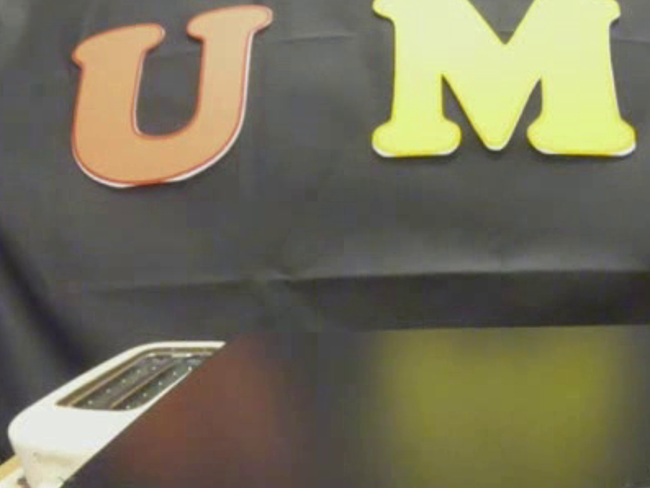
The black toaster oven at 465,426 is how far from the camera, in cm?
~18.0 centimetres
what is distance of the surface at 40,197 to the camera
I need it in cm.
~71.1 centimetres
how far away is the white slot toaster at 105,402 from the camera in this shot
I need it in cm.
~31.5 centimetres
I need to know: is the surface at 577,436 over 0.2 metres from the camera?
nope
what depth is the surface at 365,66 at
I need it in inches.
~25.2 inches
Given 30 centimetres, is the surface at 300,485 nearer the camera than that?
yep
